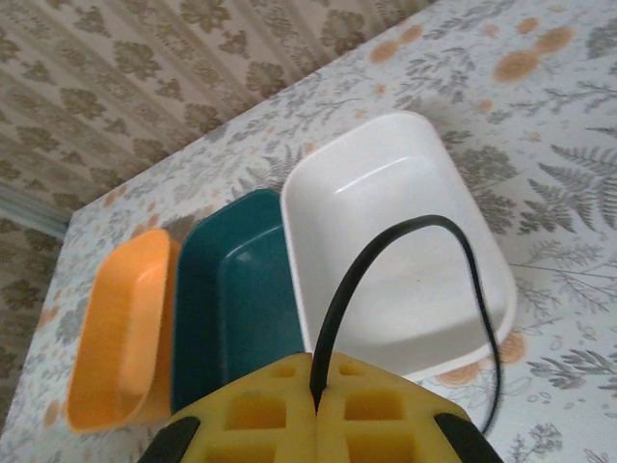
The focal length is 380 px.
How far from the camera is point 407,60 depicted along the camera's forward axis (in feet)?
1.565

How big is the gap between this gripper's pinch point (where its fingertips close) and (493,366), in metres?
0.248

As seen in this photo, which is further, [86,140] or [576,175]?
[86,140]

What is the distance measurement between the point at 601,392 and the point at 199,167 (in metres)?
0.589

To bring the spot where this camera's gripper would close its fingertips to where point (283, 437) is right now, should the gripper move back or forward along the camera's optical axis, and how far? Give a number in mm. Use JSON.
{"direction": "back", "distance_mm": 35}

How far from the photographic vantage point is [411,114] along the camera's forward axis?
35.4cm

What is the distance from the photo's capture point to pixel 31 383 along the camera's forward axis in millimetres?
646

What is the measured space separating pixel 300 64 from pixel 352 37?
0.288 ft

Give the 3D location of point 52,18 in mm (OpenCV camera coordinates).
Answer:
(-352, -289, 506)

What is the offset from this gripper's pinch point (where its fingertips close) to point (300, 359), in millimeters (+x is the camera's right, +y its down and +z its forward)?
(-4, -6, -6)

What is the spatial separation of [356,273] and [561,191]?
304 millimetres

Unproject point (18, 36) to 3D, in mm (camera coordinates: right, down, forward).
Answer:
(-411, -274, 523)

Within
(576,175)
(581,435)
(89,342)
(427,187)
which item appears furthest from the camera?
(89,342)

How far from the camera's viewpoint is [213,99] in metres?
0.631

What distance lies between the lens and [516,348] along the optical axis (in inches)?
11.17

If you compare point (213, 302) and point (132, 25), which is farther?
point (132, 25)

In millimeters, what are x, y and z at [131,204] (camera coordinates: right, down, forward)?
(-345, -52, 718)

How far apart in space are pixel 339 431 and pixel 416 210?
0.339 meters

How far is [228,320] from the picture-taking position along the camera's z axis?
45.0cm

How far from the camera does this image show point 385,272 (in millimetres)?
367

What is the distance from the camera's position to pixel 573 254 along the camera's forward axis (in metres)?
0.289

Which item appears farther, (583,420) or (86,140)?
(86,140)

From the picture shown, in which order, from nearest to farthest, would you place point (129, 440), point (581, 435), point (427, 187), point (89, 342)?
1. point (581, 435)
2. point (427, 187)
3. point (129, 440)
4. point (89, 342)

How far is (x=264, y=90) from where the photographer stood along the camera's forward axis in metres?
0.620

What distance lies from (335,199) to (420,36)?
9.70 inches

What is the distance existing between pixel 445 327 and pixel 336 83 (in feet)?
1.220

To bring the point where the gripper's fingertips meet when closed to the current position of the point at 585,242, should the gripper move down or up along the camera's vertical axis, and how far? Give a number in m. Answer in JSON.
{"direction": "up", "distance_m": 0.027}
